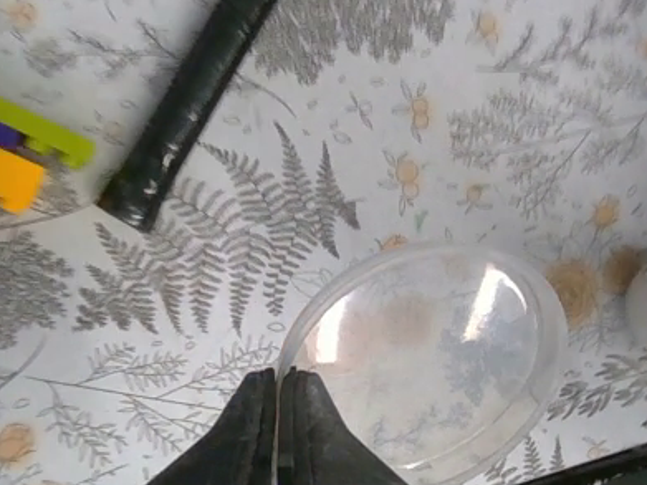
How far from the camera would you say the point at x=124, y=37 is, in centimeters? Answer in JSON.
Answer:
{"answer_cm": 34.7}
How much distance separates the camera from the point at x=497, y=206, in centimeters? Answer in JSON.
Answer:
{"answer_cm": 41.3}
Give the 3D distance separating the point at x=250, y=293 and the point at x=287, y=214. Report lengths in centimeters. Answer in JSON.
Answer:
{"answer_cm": 4.6}
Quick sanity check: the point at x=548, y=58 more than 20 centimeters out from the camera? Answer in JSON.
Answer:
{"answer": true}
